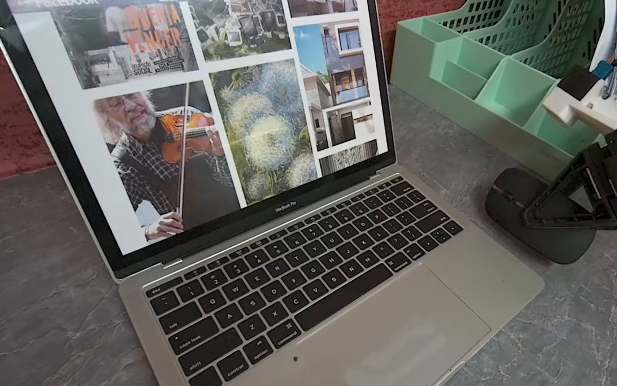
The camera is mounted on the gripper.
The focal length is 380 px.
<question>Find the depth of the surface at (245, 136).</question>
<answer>0.365 m</answer>
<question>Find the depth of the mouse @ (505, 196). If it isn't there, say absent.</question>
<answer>0.369 m</answer>
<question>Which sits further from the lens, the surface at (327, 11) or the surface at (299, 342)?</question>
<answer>The surface at (327, 11)</answer>
